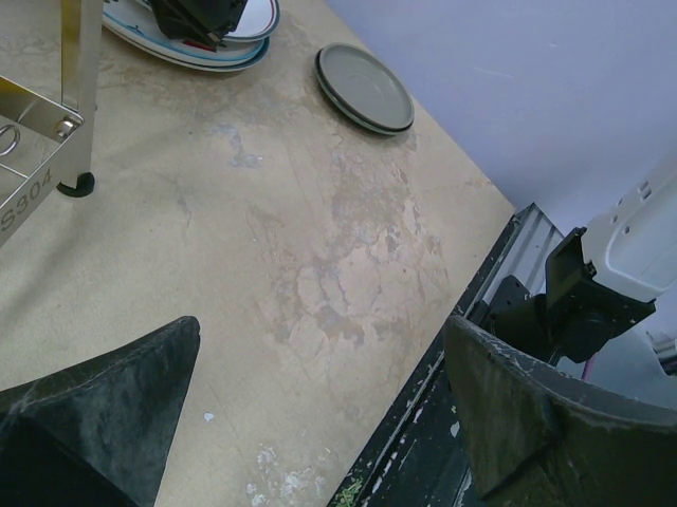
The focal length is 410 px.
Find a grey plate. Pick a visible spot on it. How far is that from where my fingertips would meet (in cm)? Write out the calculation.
Where the fingertips would meet: at (320, 326), depth ≈ 14.8 cm
Grey plate: at (361, 81), depth ≈ 53.7 cm
Forward = object depth - fingertip depth = 53.7 - 14.8 = 38.9 cm
Right of the fingertips ≈ 3.1 cm
Down from the fingertips ≈ -25.5 cm
Total distance = √(forward² + right² + down²) = √(38.9² + 3.1² + (-25.5)²) = 46.6 cm
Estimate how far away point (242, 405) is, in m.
0.275
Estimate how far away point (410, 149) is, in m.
0.550
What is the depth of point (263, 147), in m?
0.405
